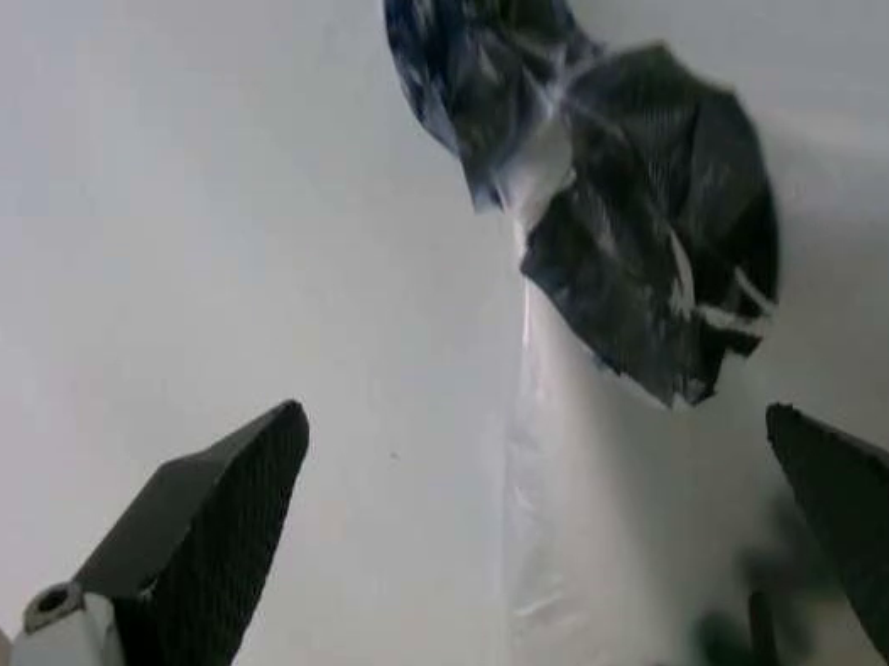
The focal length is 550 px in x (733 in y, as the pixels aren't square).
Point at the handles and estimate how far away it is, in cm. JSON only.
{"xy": [651, 205], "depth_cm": 12.0}
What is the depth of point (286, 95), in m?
0.198
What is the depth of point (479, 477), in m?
0.225
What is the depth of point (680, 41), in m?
0.140
